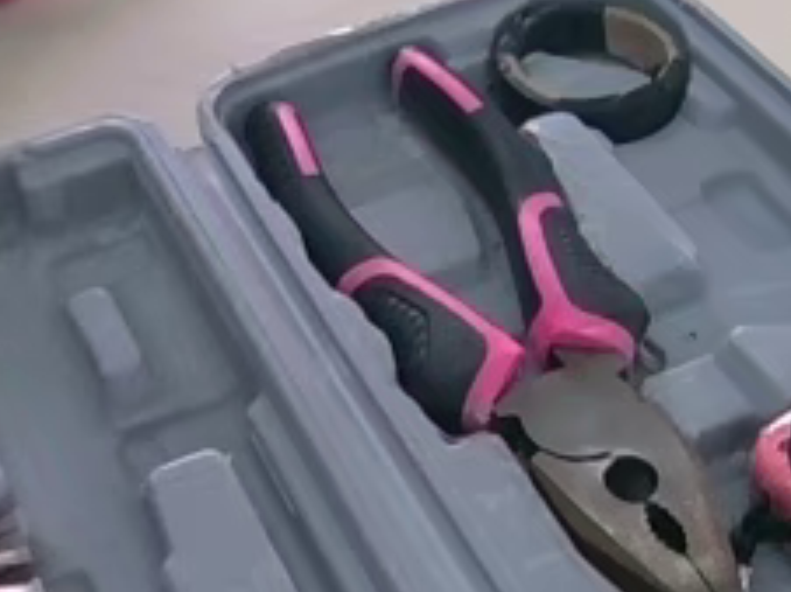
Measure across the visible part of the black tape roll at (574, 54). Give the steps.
Real size ≈ 4.7 cm
Edge pixels: (502, 24), (683, 100)
Size in the image = sqrt((683 - 502)^2 + (100 - 24)^2) = 196 px
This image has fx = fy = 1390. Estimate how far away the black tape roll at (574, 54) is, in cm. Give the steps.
Distance = focal length * real size / size in the image = 1390 * 4.7 / 196 = 33.3 cm
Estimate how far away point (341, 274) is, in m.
0.287
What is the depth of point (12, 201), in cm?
31.5
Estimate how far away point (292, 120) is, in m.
0.316
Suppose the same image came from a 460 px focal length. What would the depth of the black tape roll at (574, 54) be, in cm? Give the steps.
Distance = focal length * real size / size in the image = 460 * 4.7 / 196 = 11.0 cm
